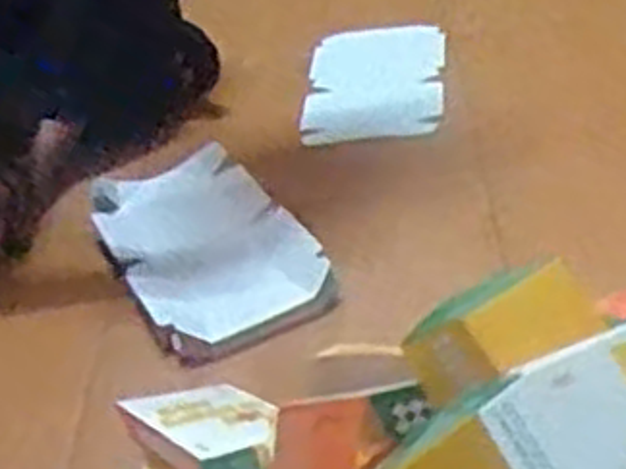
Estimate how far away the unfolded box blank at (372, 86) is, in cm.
155.4
